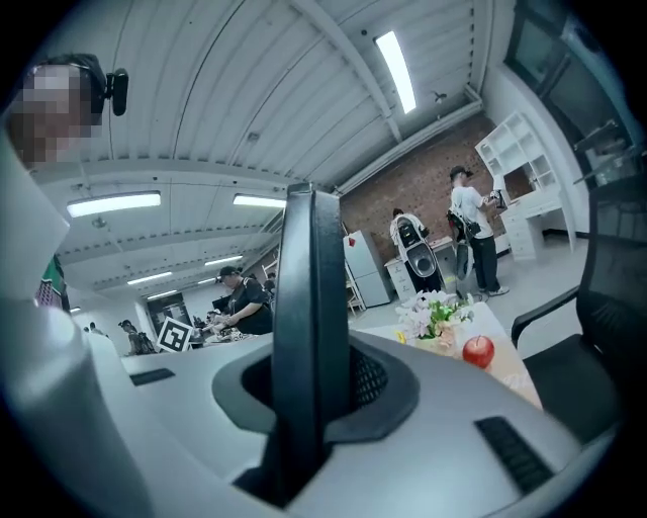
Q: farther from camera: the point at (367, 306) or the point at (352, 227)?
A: The point at (352, 227)
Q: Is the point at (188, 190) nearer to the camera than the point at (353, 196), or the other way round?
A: The point at (188, 190)
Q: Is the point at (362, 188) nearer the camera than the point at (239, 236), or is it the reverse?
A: The point at (362, 188)
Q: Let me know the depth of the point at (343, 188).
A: Around 3.15 metres
